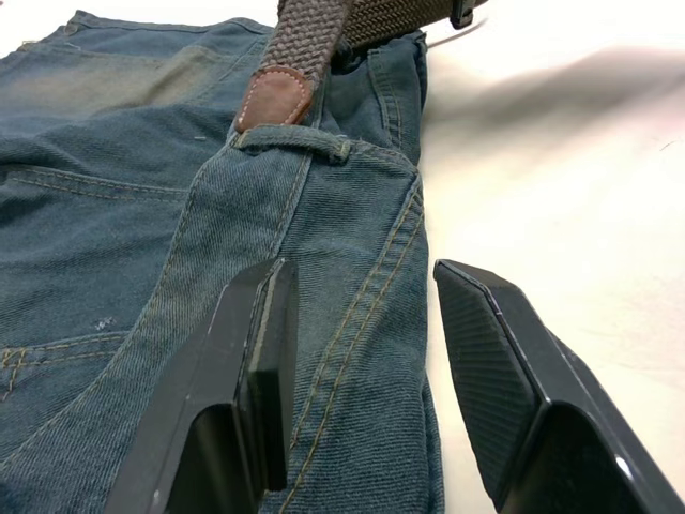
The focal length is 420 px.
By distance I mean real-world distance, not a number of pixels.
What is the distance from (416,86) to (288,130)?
0.095 metres

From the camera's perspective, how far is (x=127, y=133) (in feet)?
0.761

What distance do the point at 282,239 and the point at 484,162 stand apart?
0.371 feet

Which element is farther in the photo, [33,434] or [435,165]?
[435,165]

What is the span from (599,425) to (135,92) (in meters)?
0.317

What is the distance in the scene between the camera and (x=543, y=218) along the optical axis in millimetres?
181

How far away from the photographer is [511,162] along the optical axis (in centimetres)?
20.9

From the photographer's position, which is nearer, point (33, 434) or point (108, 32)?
point (33, 434)

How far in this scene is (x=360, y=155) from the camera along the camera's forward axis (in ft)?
0.622

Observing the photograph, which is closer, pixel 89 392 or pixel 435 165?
pixel 89 392

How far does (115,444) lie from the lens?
0.109m

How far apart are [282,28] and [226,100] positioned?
0.221 ft

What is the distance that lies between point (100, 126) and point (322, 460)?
22.0 cm

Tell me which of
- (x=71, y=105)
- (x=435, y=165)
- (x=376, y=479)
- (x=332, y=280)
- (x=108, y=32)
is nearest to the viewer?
(x=376, y=479)

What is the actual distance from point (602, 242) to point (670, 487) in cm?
14.1

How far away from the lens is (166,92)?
285 mm

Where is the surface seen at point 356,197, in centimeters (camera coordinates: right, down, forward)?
(0.7, -2.4, 17.4)

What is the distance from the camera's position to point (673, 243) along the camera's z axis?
168 millimetres

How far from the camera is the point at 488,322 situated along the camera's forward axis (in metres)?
0.070

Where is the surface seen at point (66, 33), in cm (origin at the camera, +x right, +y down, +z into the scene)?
(-24.4, -20.1, 37.4)

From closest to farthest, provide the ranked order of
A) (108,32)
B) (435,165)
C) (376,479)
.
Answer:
(376,479) < (435,165) < (108,32)

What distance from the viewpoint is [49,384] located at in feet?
0.426

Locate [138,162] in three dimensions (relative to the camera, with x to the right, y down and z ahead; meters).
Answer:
(-0.103, -0.049, 0.215)
